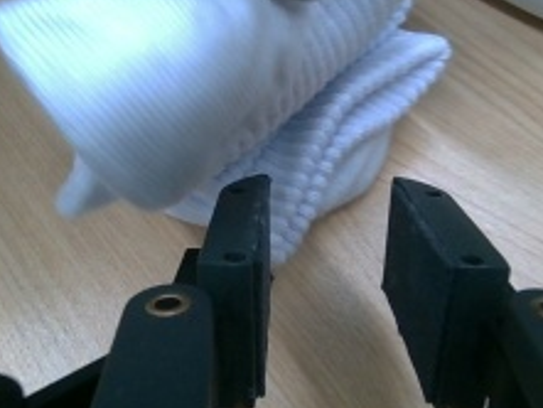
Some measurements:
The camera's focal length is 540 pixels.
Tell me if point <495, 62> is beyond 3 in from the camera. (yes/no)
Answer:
yes
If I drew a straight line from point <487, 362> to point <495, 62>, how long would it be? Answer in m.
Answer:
0.106 m
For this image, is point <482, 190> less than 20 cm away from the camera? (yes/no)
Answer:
yes
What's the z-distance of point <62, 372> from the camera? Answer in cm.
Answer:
12.3 cm
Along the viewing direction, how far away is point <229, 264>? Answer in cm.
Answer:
7.2 cm
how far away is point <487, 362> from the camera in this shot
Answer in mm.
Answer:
72 mm
